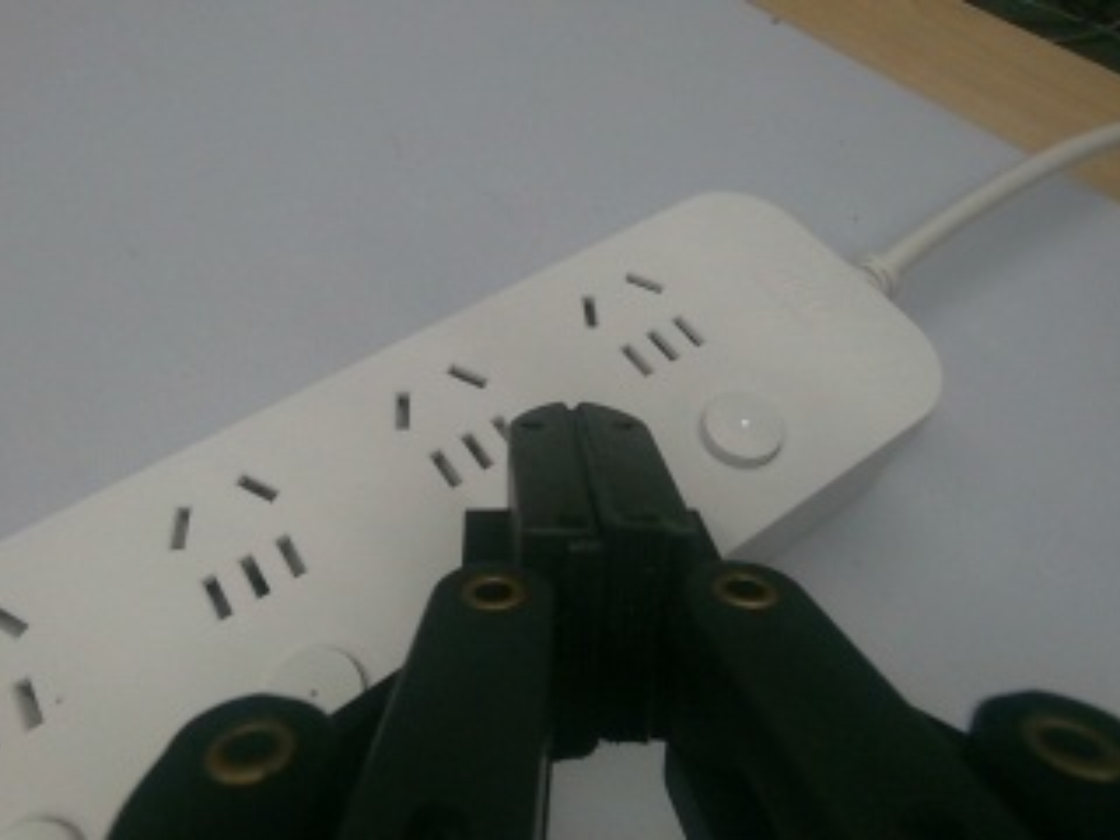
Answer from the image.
Do you know how wide the round button @ <740, 418> is? Answer in inches. Number only.
Answer: 0.6
